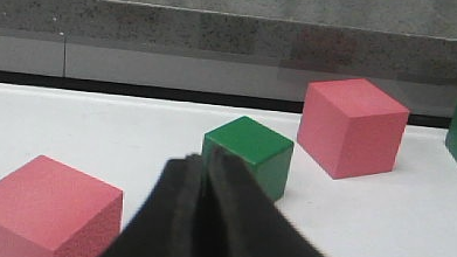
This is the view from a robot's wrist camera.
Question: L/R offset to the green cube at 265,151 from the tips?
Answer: 1.9 in right.

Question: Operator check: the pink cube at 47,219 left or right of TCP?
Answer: Left.

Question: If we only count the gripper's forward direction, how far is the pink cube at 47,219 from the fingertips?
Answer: 6.1 in.

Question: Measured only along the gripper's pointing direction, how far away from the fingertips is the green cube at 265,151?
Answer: 10.3 in.

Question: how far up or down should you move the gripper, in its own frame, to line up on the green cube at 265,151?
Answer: 5.0 in down.

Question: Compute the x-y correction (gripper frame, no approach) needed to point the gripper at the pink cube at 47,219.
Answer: 3.1 in left / 4.3 in down.

